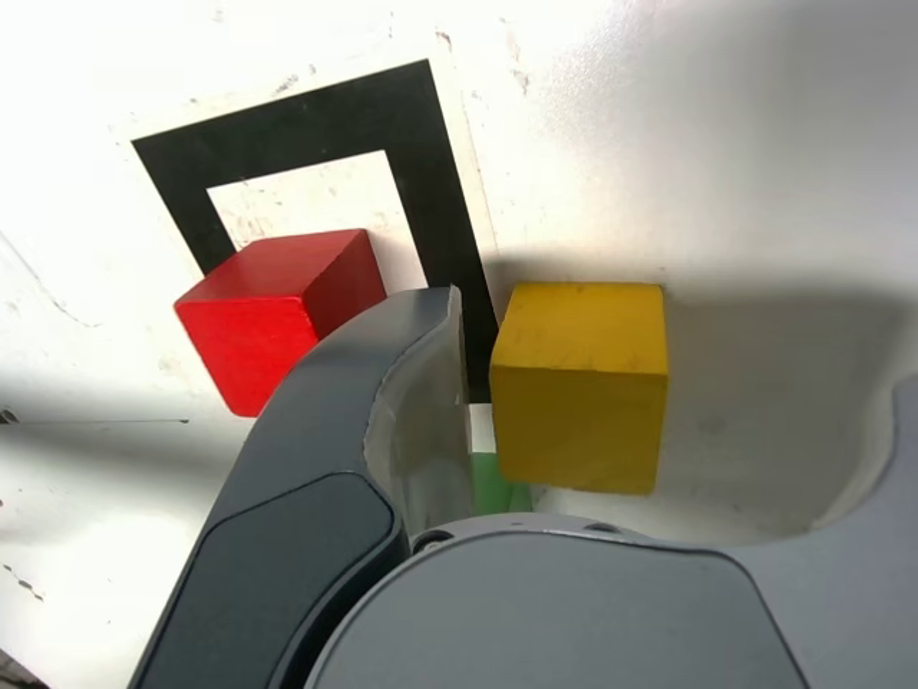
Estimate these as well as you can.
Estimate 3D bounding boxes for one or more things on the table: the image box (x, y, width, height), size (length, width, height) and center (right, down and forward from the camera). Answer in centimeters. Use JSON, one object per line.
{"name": "yellow cube", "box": [491, 283, 177, 211], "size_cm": [3.8, 3.4, 4.5], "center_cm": [3.2, 0.8, 14.7]}

